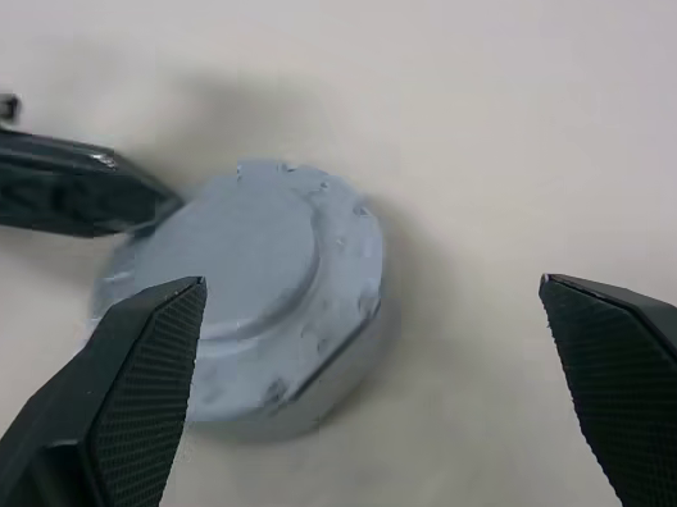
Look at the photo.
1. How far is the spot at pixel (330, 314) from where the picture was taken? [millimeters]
About 142 mm.
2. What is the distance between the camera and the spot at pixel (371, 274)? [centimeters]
About 14.7 cm from the camera.
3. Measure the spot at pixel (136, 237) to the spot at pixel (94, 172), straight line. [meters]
They're about 0.029 m apart.
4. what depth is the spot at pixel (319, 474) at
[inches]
I'd estimate 5.8 in.
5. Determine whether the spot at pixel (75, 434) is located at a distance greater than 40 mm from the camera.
yes
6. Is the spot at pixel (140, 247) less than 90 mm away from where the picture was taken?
no
